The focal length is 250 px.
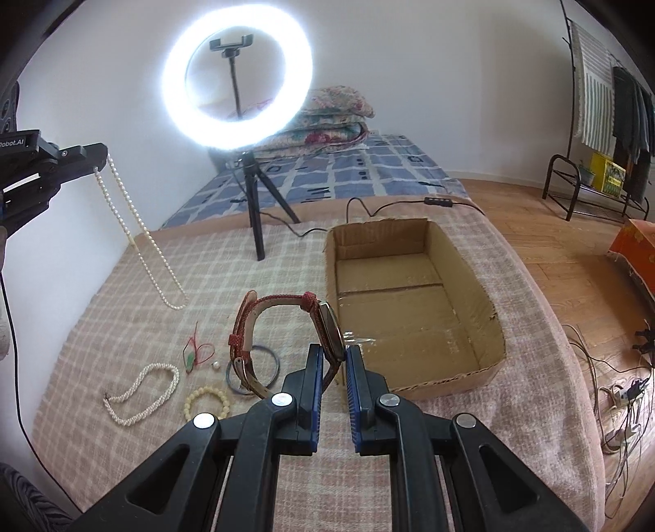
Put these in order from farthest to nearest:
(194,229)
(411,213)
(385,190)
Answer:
(385,190)
(194,229)
(411,213)

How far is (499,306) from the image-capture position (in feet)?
0.979

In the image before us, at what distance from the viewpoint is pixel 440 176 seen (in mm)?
733

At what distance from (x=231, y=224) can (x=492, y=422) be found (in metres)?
0.634

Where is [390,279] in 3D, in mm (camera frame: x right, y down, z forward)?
(88, -7, 360)

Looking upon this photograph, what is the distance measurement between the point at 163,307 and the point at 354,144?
3.410 ft

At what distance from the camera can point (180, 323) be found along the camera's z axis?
1.158 feet

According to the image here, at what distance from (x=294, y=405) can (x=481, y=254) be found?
1.397 ft

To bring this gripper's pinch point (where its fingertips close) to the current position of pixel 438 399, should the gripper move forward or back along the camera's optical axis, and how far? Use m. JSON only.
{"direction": "forward", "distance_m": 0.100}

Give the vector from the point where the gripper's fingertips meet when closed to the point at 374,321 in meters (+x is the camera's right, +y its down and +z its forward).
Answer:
(0.055, 0.010, 0.182)

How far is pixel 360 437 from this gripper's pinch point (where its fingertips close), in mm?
66

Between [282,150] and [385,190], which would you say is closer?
[385,190]

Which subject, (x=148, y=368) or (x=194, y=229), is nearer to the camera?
(x=148, y=368)

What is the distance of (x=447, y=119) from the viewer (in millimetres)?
1245

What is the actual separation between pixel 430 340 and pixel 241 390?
230 mm

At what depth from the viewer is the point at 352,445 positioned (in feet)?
0.685

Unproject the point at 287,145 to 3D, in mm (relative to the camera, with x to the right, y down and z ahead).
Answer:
(-196, -645, 1033)

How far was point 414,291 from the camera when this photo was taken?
0.340m

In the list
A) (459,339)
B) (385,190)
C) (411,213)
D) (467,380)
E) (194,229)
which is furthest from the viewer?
(385,190)

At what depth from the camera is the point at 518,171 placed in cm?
137.7

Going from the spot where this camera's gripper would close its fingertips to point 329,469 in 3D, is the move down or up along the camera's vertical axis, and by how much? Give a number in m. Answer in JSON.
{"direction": "down", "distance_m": 0.138}

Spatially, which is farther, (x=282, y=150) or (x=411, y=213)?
(x=282, y=150)

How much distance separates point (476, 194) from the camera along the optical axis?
1320 millimetres

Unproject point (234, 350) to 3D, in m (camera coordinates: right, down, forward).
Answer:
(-0.046, 0.032, 0.113)

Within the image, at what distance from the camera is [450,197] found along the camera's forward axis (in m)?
0.572

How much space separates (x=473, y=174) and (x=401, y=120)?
0.651 metres

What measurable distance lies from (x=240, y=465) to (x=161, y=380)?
1.079ft
